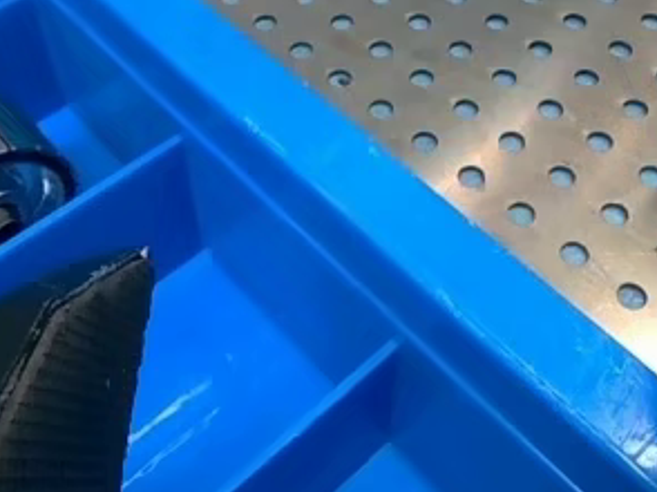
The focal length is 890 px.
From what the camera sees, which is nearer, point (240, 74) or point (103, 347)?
point (103, 347)

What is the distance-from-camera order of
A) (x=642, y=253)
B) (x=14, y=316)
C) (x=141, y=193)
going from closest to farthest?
(x=14, y=316) < (x=141, y=193) < (x=642, y=253)

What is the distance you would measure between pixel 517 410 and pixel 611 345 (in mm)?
15

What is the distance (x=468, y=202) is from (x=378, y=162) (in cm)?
7.8

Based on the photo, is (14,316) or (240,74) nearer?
(14,316)

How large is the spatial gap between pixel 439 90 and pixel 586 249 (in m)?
0.056

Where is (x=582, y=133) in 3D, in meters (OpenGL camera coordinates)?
(0.062, 0.028, -0.213)

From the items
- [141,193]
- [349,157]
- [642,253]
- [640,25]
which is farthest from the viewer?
[640,25]

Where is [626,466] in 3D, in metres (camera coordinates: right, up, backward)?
(0.034, -0.025, -0.103)

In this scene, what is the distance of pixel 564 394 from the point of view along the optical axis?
0.353ft

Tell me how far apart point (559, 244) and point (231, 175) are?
0.276 ft

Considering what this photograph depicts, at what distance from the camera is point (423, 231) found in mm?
122

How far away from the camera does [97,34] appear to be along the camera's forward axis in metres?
0.163

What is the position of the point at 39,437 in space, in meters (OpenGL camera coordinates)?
(-0.023, -0.015, -0.074)

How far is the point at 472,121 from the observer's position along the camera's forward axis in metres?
0.216

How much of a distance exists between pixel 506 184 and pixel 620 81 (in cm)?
4.6

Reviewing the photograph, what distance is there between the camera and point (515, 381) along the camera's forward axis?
112 mm

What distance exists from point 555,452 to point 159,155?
3.30 inches

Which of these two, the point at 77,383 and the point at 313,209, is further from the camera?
the point at 313,209

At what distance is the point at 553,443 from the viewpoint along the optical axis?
0.368ft

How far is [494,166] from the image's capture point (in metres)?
0.208

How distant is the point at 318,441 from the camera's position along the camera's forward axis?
0.137m

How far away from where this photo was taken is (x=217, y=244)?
0.175m
